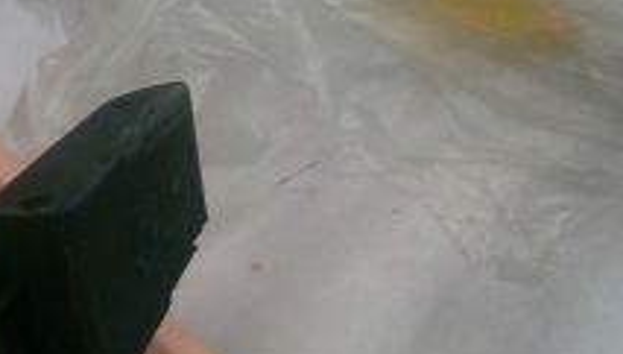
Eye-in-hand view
[request] Camera distance of the spot at 83,65 (inches)? Leave out the unit.
[reply] 13.5
[request] Checking: how far is the spot at 33,261 from my camera right now (inches)? Leave out the unit.
[reply] 2.9
[request] Need depth of the spot at 109,276 from the camera. Measure in inches. Leave out the unit.
[reply] 3.1
[request] Is the separation between the spot at 463,39 and the camera under 26 inches? True or false?
[reply] True.
[request] The spot at 466,270 or the spot at 369,39, which one's closer?
[reply] spot at 466,270
